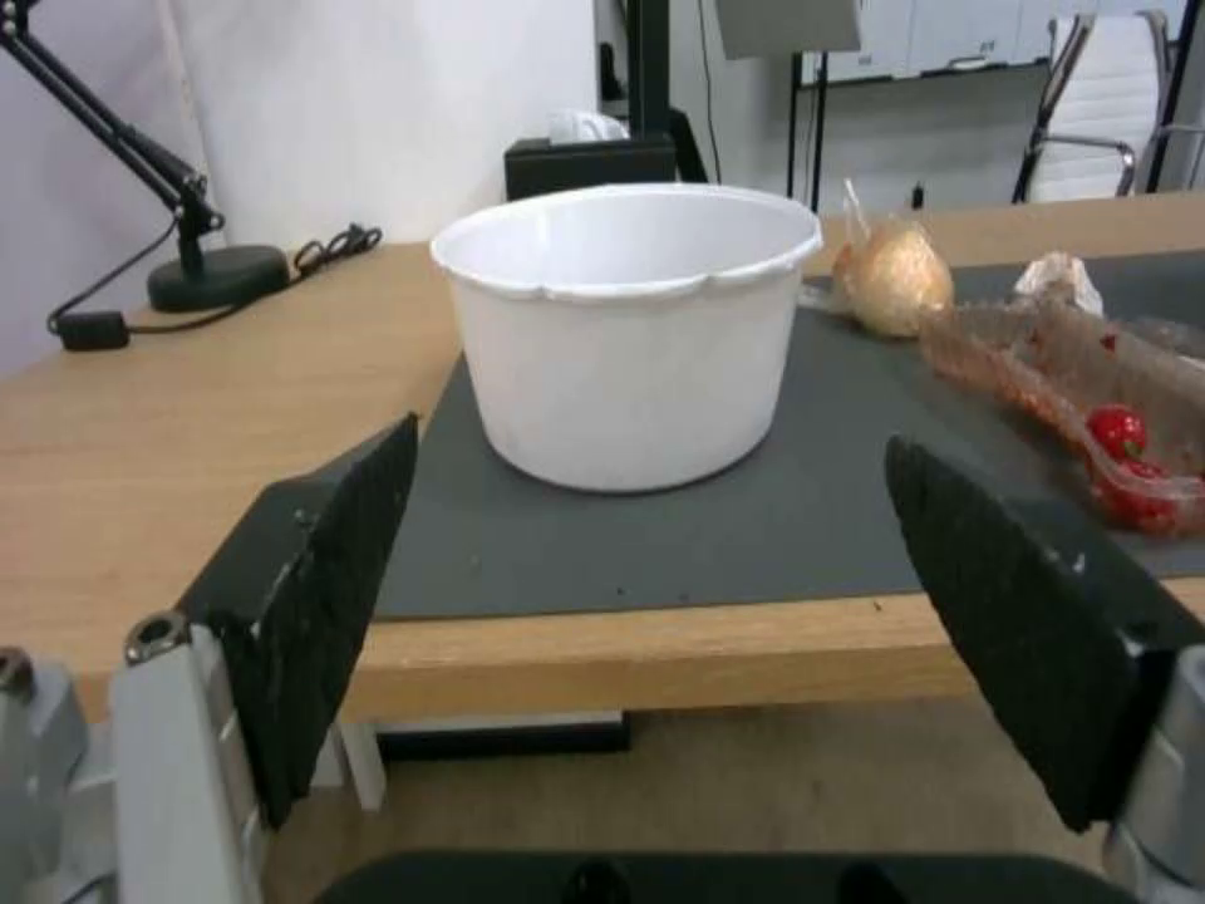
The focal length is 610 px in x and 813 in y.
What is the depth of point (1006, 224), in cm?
73.3
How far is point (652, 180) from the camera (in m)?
0.71
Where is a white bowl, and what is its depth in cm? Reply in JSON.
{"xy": [625, 312], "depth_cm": 27.4}
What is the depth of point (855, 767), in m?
1.12
